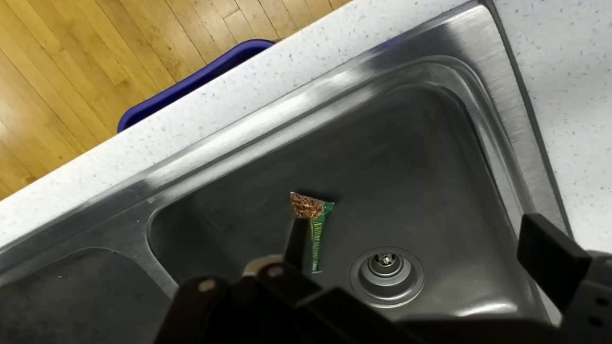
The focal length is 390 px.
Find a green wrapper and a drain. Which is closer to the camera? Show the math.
Green wrapper: at (311, 208), depth ≈ 51.9 cm
Drain: at (387, 271), depth ≈ 59.8 cm
Compare the depths: 51.9 < 59.8
Closer to the camera: green wrapper
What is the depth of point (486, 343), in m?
0.09
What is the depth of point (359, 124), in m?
0.48
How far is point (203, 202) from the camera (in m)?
0.52
